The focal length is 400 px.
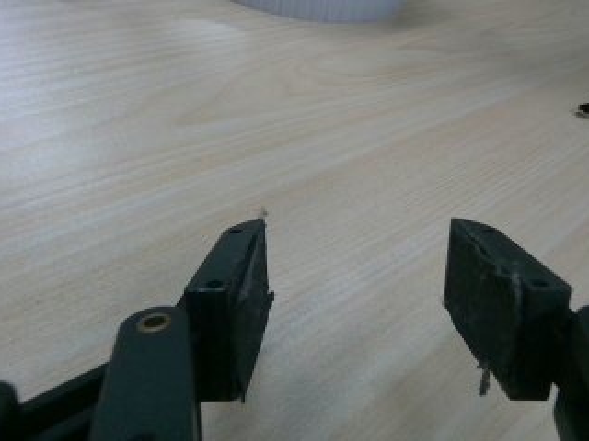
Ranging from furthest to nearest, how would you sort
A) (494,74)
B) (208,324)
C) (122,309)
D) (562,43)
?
(562,43), (494,74), (122,309), (208,324)

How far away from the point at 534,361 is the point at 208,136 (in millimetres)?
144

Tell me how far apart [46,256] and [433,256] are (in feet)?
0.417

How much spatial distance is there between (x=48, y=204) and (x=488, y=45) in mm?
298

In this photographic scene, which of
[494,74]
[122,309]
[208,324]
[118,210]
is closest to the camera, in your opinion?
[208,324]

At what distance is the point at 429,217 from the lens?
15.8cm

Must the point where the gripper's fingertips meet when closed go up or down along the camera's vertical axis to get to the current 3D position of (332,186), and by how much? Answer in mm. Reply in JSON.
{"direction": "up", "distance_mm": 21}

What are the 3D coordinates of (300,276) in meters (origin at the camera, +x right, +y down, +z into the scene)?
(0.002, 0.018, 0.132)

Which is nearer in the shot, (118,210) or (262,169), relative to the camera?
(118,210)

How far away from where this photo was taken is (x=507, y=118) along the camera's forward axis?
21.9 cm

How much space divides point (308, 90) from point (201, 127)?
63mm

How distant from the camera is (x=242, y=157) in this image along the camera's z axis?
0.545 feet

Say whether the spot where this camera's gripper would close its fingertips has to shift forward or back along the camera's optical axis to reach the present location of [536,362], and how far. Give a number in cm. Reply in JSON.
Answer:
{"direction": "back", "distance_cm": 4.5}

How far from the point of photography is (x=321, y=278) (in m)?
0.132

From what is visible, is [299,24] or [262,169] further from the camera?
[299,24]

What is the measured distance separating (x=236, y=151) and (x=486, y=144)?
128 mm

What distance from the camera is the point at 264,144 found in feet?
0.568

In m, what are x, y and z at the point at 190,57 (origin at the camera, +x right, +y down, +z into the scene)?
(-0.053, -0.084, 0.211)

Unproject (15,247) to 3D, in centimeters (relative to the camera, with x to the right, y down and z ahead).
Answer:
(-8.4, 0.8, 12.6)

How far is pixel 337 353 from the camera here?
0.116 m

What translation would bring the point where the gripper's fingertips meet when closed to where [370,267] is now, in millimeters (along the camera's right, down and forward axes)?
(8, 9, 25)

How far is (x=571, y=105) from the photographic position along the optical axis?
24.4cm

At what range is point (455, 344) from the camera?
12.2 centimetres

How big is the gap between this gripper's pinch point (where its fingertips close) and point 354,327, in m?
0.027

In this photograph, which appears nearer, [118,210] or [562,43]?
[118,210]

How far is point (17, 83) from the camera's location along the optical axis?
178 millimetres

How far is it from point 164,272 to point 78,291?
0.024 meters
